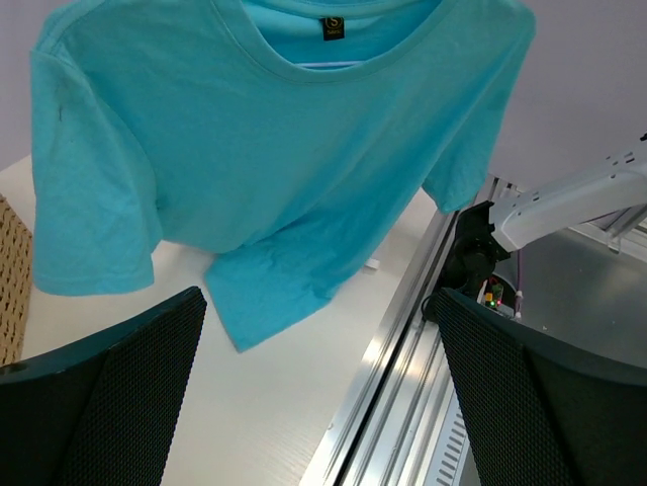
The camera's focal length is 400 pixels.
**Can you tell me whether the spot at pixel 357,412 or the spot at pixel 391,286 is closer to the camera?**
the spot at pixel 357,412

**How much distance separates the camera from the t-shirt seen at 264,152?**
about 14.9in

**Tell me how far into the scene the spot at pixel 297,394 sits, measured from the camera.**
about 20.6in

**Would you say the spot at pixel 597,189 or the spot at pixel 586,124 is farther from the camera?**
the spot at pixel 586,124

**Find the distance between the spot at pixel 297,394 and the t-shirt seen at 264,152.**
about 12.7in

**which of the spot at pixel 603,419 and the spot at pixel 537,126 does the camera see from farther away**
the spot at pixel 537,126

